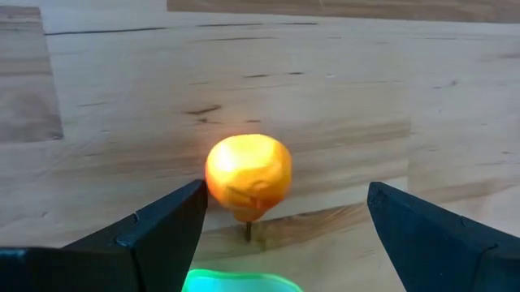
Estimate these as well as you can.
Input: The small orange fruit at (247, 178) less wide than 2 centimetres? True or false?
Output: false
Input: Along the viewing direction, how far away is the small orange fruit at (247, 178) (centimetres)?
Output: 8.6
